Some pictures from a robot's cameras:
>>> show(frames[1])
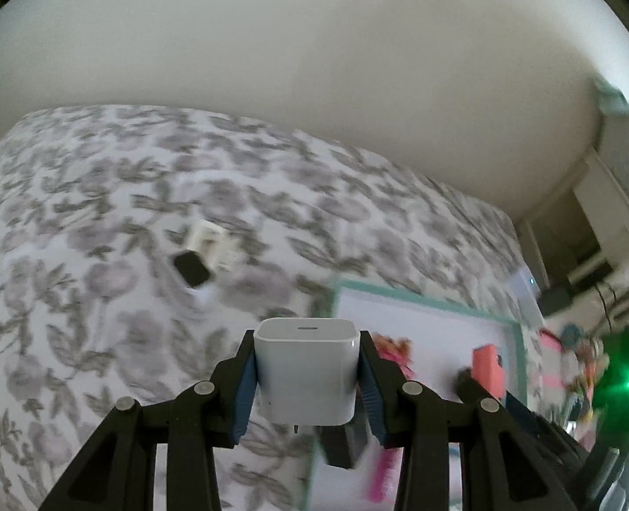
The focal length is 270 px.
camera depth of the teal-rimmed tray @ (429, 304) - 0.284 meters
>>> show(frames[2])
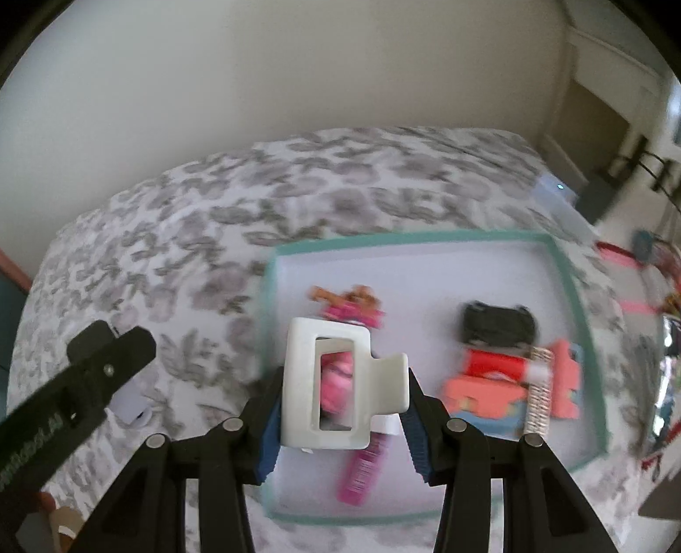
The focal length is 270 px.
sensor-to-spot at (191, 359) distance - 0.233 meters
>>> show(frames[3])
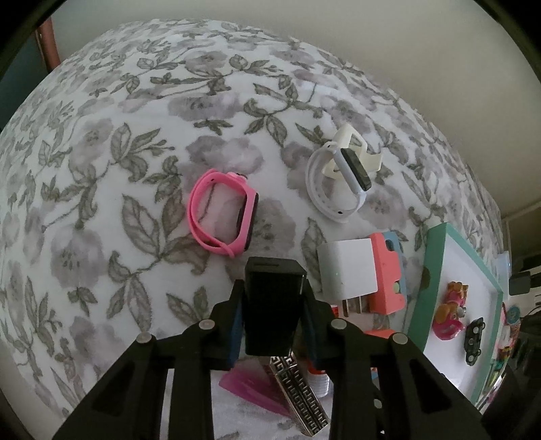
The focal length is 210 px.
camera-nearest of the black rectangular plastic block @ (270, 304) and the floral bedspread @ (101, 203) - The black rectangular plastic block
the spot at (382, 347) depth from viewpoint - 0.065 meters
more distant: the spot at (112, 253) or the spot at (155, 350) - The spot at (112, 253)
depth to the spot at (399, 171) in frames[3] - 0.211 meters
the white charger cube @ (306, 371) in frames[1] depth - 0.095 meters
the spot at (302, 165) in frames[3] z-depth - 0.184 meters
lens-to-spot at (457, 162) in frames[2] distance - 0.339 meters
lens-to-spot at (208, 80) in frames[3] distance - 0.196 meters
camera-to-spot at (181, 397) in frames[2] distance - 0.213 meters
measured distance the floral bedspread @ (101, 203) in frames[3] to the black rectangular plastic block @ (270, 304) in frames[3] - 0.164 meters
